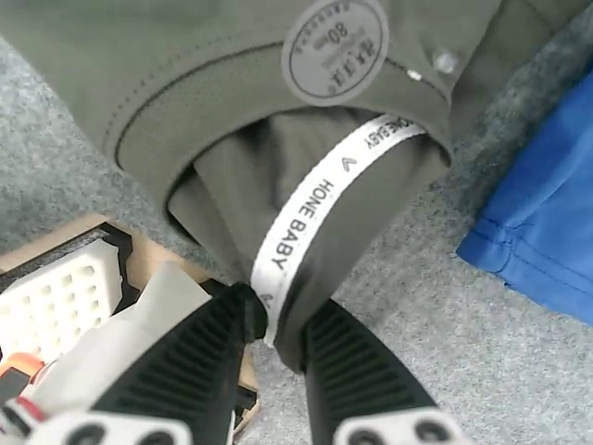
### How far away from the viewer does the spot at pixel (254, 248) sit? No need to be exact.
Roughly 0.11 m

### For the spot at pixel (574, 107) and the white neck tape at (306, 223), which is farther from the camera?
The spot at pixel (574, 107)

### I'd like the distance from the camera to the spot at pixel (329, 419). No need to be exact.
Roughly 0.08 m

### How far from the camera would you say the spot at pixel (178, 360) is? No need to be exact.
Roughly 0.09 m

